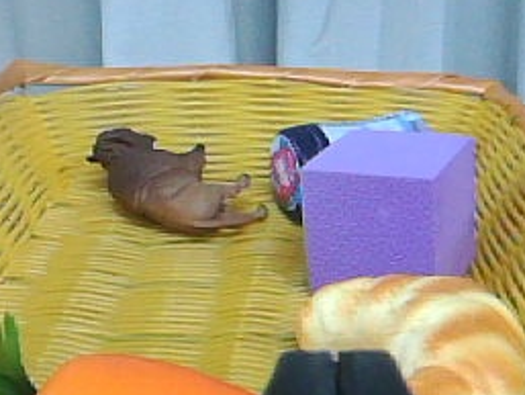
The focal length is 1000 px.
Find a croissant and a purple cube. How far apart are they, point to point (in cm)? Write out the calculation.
Croissant: at (456, 344), depth ~ 31.5 cm
Purple cube: at (389, 197), depth ~ 40.1 cm
Gap in the image plane ~ 4.7 cm
Depth gap = 40.1 - 31.5 = 8.6 cm
Total distance = sqrt(gap in the image plane**2 + depth gap**2) = sqrt(4.7**2 + 8.6**2) = 9.8 cm
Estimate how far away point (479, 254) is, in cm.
45.3
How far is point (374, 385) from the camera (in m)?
0.10
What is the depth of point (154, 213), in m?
0.48
